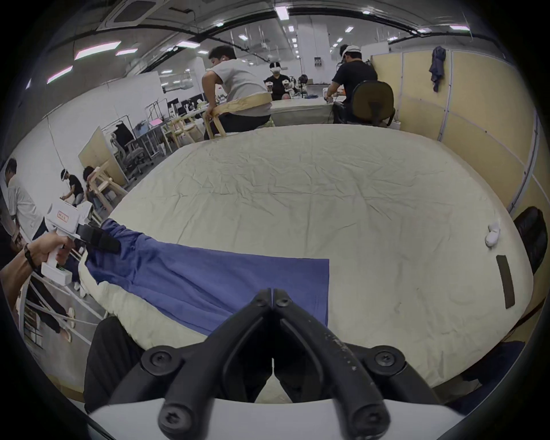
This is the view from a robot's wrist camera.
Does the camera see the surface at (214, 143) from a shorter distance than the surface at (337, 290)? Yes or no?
no
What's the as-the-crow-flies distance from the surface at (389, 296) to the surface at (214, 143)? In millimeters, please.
1076
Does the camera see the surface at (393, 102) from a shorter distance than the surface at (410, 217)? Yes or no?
no
